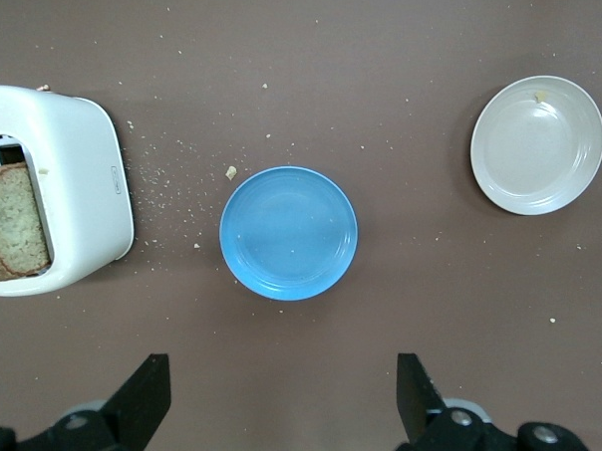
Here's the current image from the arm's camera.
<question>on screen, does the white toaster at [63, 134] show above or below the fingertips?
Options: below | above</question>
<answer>above</answer>
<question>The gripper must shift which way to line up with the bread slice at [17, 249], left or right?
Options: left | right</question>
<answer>left</answer>
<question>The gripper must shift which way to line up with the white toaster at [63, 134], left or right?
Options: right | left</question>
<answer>left</answer>
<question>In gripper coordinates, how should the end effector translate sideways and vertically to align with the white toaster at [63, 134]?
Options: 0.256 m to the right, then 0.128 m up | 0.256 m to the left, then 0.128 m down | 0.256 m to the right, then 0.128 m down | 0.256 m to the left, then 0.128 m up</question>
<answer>0.256 m to the left, then 0.128 m up</answer>
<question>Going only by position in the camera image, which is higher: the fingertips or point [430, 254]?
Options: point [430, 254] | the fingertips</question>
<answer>point [430, 254]</answer>
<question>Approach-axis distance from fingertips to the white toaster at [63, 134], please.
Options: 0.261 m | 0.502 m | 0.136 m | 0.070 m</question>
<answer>0.261 m</answer>
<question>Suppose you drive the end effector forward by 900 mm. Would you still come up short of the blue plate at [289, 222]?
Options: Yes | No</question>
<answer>No</answer>
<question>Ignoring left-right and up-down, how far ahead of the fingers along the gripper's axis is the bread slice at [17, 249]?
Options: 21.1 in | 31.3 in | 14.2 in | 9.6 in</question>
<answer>9.6 in</answer>
